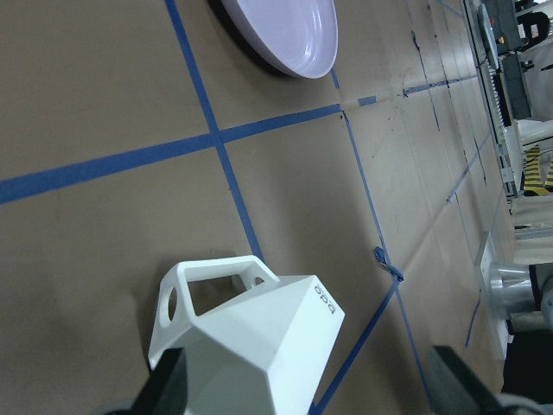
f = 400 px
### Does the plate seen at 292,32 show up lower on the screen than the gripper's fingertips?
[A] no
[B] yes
[A] no

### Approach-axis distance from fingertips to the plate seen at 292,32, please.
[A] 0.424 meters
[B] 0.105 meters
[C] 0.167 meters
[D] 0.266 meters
[D] 0.266 meters

